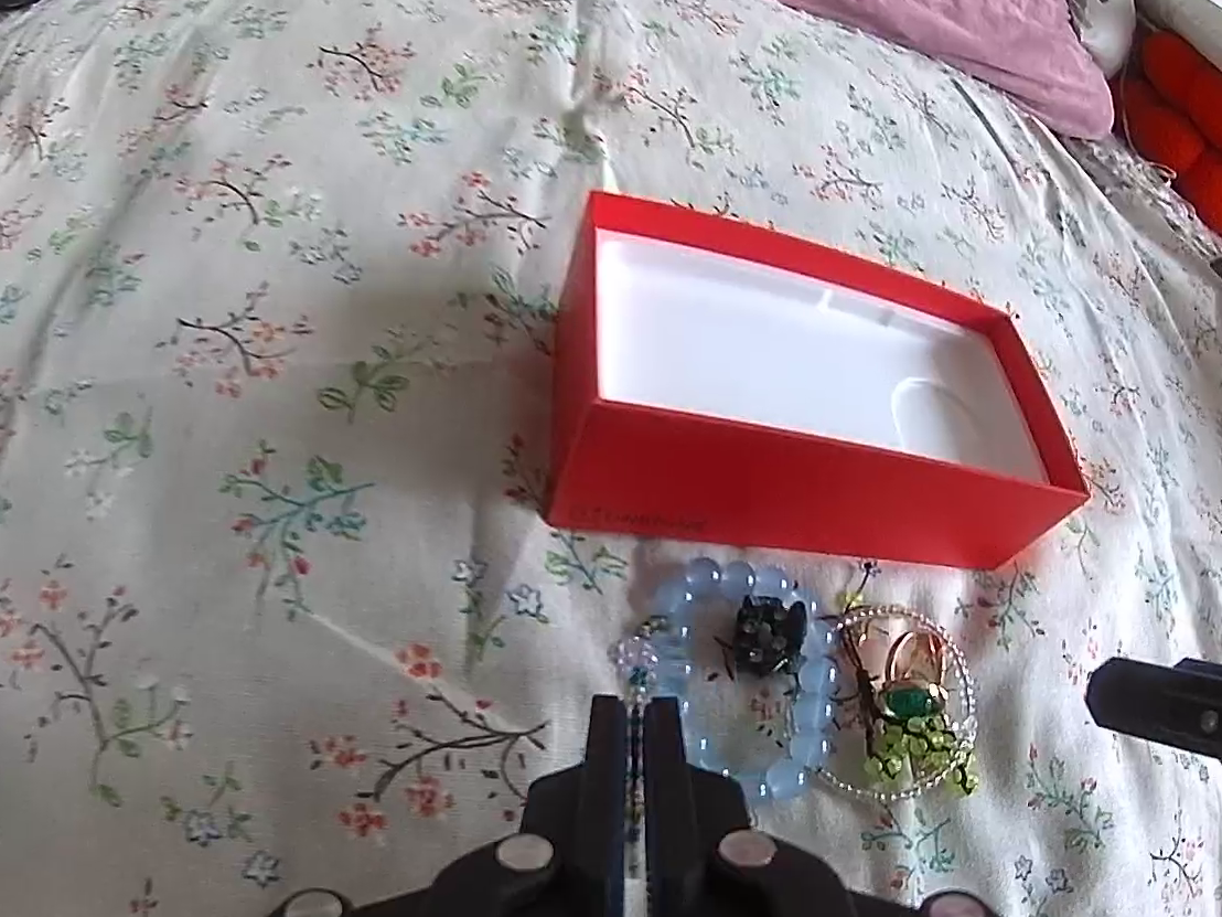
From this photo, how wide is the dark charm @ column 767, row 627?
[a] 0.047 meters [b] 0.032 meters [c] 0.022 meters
[c] 0.022 meters
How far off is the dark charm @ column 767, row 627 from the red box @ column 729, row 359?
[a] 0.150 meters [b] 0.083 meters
[b] 0.083 meters
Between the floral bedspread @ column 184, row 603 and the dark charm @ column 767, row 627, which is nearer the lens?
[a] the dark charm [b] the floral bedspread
[b] the floral bedspread
